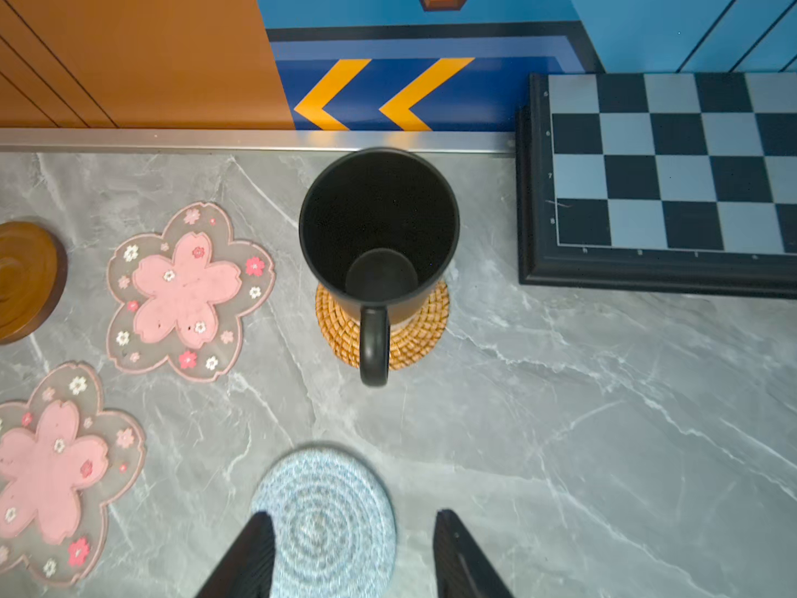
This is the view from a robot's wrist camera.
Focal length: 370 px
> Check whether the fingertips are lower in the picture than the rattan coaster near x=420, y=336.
yes
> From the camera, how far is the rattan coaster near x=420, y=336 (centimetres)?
28.7
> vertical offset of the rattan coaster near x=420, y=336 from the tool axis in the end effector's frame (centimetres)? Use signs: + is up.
-5.4
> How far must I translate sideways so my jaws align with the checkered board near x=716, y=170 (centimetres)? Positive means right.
26.3
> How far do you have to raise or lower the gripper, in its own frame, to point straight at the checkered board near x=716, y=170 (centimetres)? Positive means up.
5.7
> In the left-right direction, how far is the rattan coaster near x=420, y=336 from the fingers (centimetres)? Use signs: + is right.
5.5
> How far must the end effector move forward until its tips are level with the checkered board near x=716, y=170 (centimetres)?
21.5
